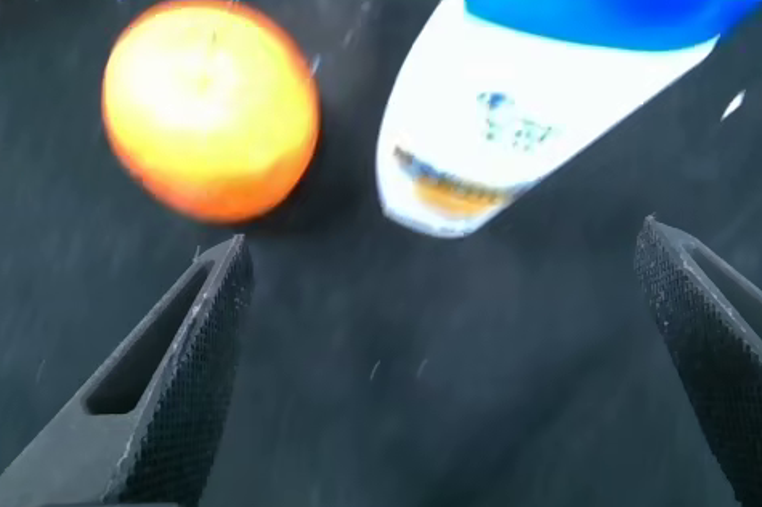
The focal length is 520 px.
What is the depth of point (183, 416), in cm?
8.4
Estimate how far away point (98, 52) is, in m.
0.225
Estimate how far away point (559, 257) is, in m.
0.250
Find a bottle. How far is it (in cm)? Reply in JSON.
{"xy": [546, 53], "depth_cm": 10.9}
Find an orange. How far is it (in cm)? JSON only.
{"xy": [210, 101], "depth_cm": 16.1}
